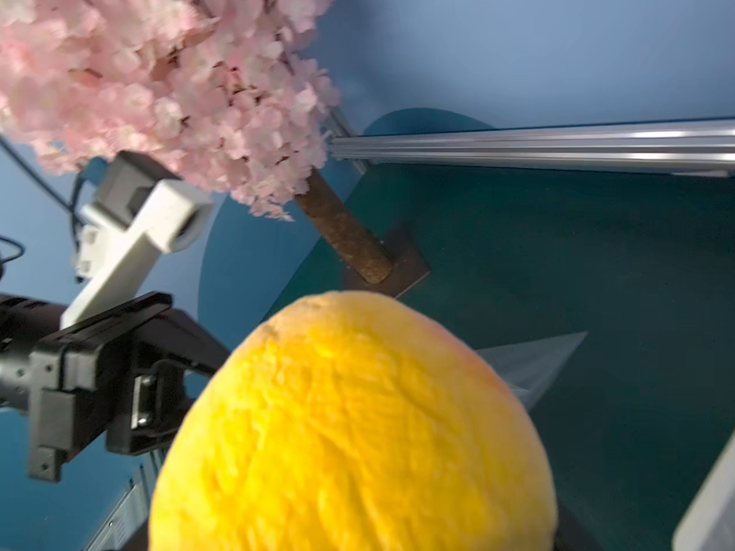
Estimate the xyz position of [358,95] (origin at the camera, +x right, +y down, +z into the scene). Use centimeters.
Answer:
(-2.0, -32.9, 75.3)

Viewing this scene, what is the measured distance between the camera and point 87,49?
32.8 cm

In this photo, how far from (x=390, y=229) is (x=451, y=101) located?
22.5cm

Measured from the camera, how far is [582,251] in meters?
0.48

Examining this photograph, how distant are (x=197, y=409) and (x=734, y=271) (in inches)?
19.01

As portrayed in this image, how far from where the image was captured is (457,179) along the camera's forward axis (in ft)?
2.28

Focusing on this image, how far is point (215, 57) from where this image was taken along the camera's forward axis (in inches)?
15.19

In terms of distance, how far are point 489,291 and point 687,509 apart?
0.889 feet

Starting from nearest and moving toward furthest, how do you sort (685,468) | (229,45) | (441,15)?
(685,468) < (229,45) < (441,15)

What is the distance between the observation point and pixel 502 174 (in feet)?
2.08

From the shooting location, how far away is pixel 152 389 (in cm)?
20.2

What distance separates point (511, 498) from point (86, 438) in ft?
0.67

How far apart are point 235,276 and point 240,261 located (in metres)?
0.03

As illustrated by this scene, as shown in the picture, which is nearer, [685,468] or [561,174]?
[685,468]

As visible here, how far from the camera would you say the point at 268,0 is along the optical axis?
1.342ft

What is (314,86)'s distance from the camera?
481 mm

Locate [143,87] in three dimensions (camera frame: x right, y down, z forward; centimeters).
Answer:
(-21.2, -16.6, 35.1)

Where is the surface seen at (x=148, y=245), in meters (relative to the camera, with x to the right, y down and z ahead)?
(-0.117, -0.016, 0.200)

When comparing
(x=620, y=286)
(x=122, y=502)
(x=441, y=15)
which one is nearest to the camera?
(x=620, y=286)

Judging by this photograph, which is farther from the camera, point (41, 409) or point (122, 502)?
point (122, 502)

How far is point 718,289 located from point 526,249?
0.19 m

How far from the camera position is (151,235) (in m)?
0.19

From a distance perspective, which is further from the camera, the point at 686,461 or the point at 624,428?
the point at 624,428
